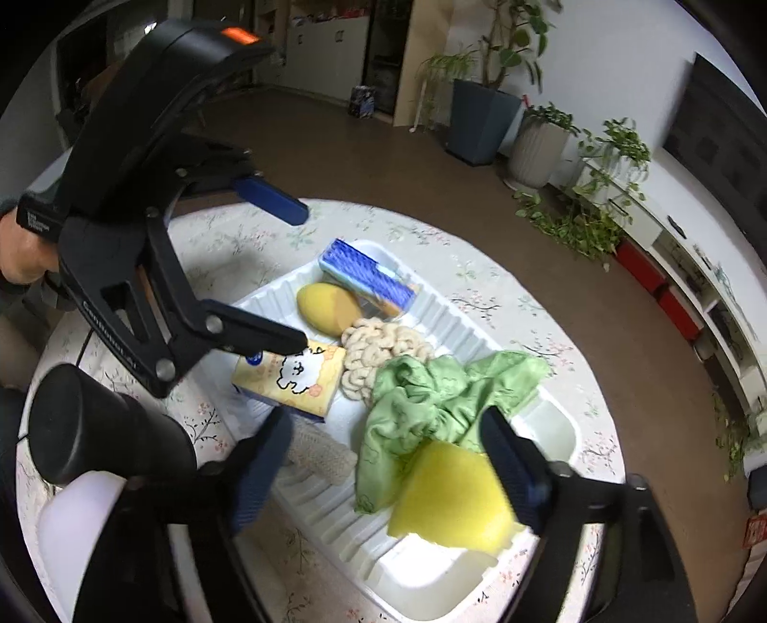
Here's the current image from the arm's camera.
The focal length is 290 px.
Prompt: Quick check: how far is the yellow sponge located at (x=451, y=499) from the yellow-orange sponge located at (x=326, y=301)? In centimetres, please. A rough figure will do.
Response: 16 cm

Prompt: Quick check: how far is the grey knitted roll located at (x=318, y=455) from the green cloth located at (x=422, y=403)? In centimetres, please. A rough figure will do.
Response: 8 cm

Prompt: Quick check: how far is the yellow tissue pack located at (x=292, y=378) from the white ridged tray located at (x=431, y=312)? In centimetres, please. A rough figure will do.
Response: 13 cm

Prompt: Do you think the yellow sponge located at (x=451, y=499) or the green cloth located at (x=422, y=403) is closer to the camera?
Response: The closer one is the yellow sponge.

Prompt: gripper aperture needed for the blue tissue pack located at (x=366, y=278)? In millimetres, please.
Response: That'd be about 29 mm.

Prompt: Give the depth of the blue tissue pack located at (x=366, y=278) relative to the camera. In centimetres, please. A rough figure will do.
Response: Estimated at 22 cm.

